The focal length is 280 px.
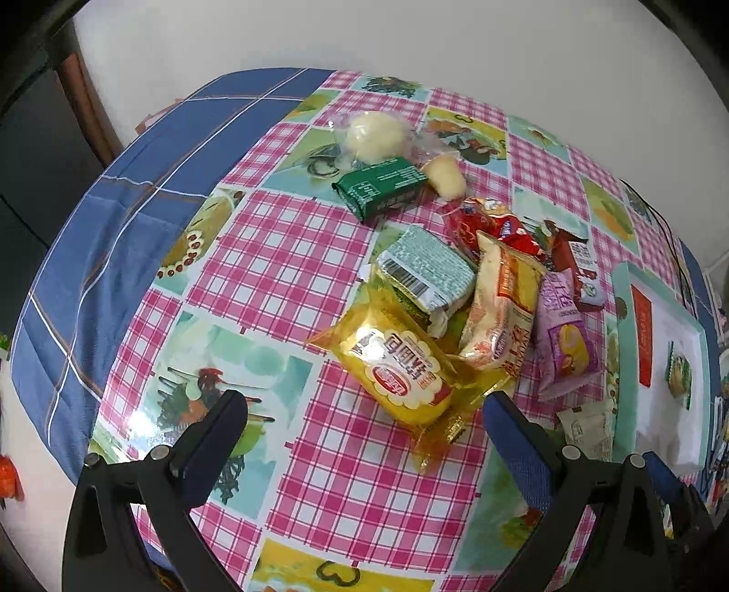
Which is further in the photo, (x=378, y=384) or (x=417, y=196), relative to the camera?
(x=417, y=196)

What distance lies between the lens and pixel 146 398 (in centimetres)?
15.8

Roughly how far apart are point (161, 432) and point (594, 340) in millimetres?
375

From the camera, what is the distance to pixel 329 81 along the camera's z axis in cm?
33.7

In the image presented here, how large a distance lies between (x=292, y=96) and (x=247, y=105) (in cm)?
7.1

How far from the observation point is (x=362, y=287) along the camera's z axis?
0.666ft

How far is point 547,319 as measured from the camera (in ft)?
0.560

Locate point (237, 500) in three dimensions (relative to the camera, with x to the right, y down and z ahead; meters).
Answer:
(-0.082, 0.122, 0.138)

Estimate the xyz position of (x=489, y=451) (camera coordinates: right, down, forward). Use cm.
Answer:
(8.6, 9.5, 16.0)

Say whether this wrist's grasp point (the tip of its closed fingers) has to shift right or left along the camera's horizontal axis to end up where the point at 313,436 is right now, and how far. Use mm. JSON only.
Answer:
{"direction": "left", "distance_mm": 31}

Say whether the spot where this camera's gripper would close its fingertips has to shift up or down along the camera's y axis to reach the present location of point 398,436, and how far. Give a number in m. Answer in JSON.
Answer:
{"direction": "down", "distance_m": 0.043}

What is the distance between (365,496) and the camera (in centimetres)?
14.6

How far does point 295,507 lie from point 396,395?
0.099 metres

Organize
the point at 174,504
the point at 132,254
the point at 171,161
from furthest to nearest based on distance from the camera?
the point at 171,161 > the point at 132,254 > the point at 174,504

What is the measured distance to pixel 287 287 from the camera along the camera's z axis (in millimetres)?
200

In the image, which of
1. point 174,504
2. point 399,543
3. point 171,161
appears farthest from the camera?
point 171,161

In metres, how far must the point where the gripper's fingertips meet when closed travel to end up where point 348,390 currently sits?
0.047

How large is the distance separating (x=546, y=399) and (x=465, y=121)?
356 mm

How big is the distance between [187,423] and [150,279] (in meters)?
0.133

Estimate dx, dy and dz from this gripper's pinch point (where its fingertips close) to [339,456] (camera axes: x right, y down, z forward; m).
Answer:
(-0.015, 0.054, 0.026)

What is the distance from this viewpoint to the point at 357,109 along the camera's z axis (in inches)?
11.95

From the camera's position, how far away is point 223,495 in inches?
5.46

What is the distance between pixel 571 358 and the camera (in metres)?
0.154

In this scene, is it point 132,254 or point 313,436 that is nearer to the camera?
point 313,436

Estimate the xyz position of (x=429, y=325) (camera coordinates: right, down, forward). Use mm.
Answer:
(44, 8, 181)

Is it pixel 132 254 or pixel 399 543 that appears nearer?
pixel 399 543

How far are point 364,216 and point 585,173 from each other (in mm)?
396
